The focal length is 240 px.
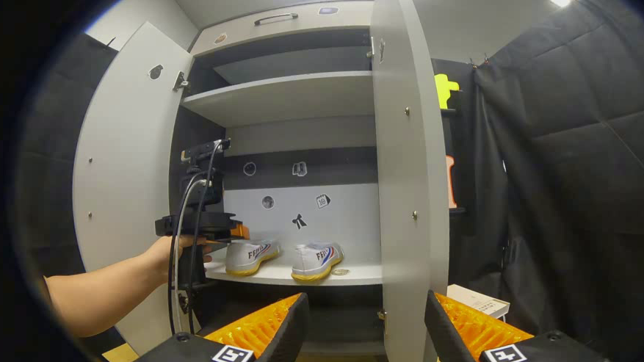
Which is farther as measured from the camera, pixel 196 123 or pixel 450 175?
pixel 450 175

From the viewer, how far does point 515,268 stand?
70.3cm

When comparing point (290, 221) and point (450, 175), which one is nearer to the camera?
point (290, 221)

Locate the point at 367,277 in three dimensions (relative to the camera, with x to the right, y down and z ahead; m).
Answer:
(0.075, 0.194, 0.374)

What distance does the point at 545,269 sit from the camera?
518 mm

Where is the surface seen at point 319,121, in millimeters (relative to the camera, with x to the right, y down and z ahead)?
(-12, -211, 712)

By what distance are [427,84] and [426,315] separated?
17.9 cm

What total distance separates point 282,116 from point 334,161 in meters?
0.225

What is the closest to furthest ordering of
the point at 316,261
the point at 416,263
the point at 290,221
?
the point at 416,263
the point at 316,261
the point at 290,221

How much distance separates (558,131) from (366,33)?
2.367 feet

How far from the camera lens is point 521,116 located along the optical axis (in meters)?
0.672

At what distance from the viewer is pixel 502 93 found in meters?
0.777

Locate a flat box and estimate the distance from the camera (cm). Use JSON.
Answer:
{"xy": [477, 299], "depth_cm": 55.3}

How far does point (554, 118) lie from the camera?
1.578 feet

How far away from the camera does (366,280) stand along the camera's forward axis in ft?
1.220

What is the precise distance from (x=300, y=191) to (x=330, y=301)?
381 millimetres

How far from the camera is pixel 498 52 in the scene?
754mm

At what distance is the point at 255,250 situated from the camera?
1.491 ft
